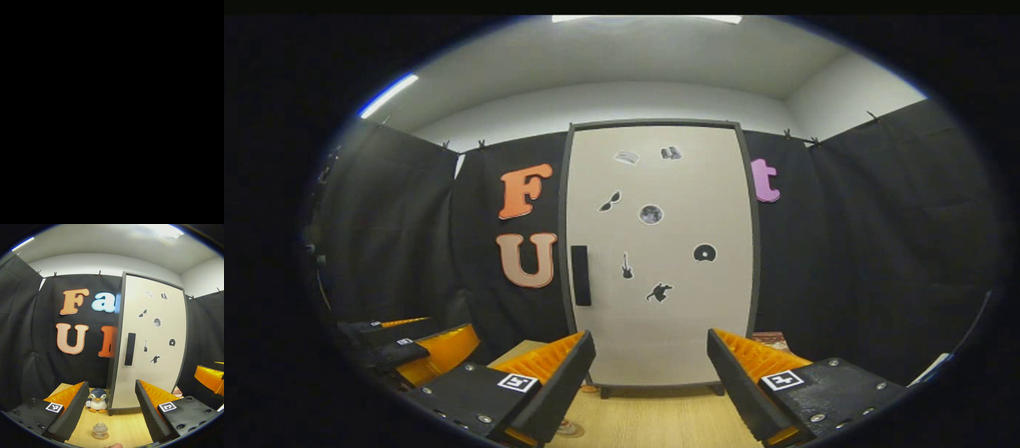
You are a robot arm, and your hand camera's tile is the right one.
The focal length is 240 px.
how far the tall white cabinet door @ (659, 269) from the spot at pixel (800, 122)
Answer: 202.9cm
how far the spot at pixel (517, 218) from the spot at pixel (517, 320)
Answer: 56.4cm
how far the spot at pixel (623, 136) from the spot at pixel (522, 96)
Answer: 190.8cm
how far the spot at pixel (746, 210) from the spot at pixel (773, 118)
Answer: 187.7cm
